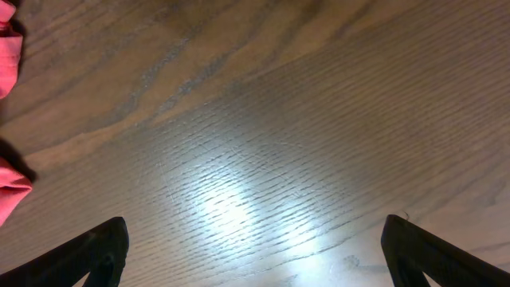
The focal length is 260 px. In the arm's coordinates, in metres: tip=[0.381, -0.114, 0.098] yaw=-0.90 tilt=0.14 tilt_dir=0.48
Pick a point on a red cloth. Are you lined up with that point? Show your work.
Red cloth: pixel (14, 183)
Where the gripper would land: (249, 147)
Gap right in the image ≈ -0.189 m
Gap up in the image ≈ -0.030 m
Image right, in the arm's axes = (cos(yaw), sin(yaw)) = (cos(-0.90), sin(-0.90)) = (0.622, -0.783)
Image up, in the arm's axes = (-sin(yaw), cos(yaw)) = (0.783, 0.622)
Move = gap right · image right + gap up · image up = -0.189 · (0.622, -0.783) + (-0.030) · (0.783, 0.622) = (-0.141, 0.129) m
Goal = tip + move = (0.381, -0.114) + (-0.141, 0.129) = (0.240, 0.015) m
Distance to move = √((-0.141)² + 0.129²) = 0.191 m
Lined up (within 0.02 m)? 0.191 ≥ 0.02, so no
